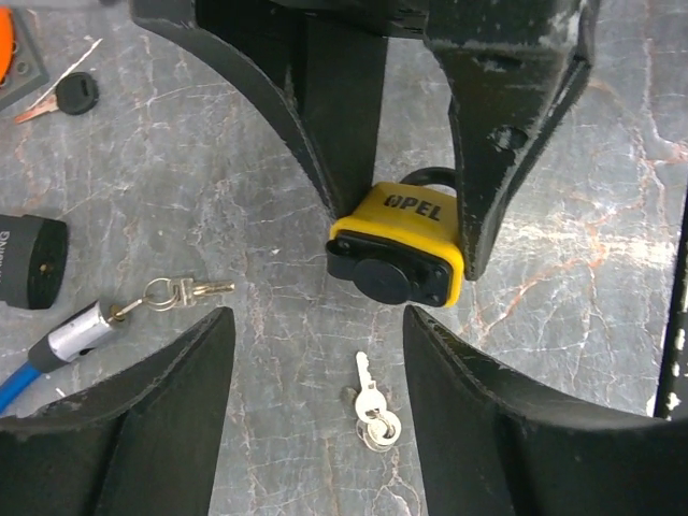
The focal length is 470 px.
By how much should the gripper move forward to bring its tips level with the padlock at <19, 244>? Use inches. Approximately 4.0 inches.
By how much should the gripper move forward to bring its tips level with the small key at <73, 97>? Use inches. Approximately 7.6 inches.
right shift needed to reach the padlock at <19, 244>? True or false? False
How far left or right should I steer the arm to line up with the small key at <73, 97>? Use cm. 16.0 centimeters to the left to line up with the small key at <73, 97>.
